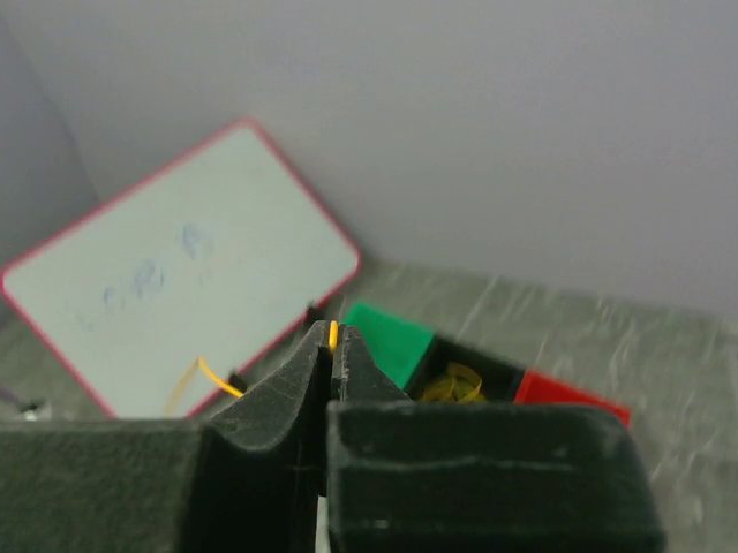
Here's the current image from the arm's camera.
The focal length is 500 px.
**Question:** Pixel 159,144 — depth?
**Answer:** 86.8 centimetres

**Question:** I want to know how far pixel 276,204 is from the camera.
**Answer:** 76.7 centimetres

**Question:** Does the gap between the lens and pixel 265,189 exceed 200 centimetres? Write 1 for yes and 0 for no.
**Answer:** 0

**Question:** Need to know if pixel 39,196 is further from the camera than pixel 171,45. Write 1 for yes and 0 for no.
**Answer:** 1

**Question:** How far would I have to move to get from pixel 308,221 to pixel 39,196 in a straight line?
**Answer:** 51.5 centimetres

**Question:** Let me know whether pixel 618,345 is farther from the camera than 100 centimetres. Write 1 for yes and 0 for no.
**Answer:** 0

